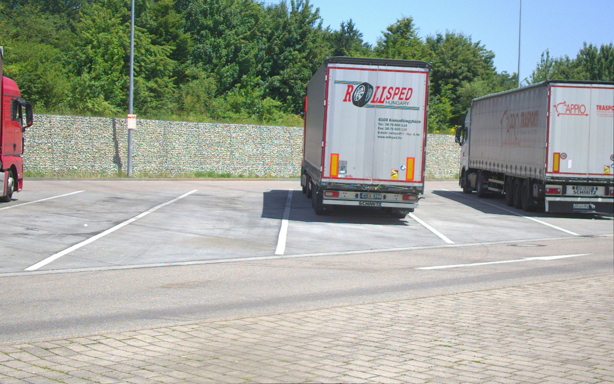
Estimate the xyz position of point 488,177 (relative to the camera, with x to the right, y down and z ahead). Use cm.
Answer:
(726, -41, 4334)

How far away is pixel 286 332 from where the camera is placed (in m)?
9.08

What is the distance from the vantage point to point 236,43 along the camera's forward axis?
5733 centimetres

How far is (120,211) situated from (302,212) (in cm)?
511

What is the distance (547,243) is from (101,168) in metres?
28.0

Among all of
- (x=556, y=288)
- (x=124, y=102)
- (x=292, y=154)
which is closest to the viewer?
(x=556, y=288)

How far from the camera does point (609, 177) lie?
31.9 m

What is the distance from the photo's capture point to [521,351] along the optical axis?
8.58 meters

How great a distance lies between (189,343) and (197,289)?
4.99 meters

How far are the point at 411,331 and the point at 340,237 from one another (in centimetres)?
1334

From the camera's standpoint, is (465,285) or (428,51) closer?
(465,285)

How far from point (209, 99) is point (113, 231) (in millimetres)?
33471

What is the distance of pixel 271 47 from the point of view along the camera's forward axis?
193 feet

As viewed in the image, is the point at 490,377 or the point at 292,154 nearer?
the point at 490,377

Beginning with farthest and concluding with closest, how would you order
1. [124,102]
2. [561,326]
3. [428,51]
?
[428,51] > [124,102] > [561,326]

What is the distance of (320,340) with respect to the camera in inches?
346

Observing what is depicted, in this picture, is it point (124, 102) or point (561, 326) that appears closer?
point (561, 326)

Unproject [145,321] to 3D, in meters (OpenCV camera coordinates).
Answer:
(-1.50, 1.25, 10.33)

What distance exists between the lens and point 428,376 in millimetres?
7535

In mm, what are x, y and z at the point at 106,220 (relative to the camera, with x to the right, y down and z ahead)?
(-4423, 727, 24483)

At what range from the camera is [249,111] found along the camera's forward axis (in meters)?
56.9

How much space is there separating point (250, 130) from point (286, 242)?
32.9 m

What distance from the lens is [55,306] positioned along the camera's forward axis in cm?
1158
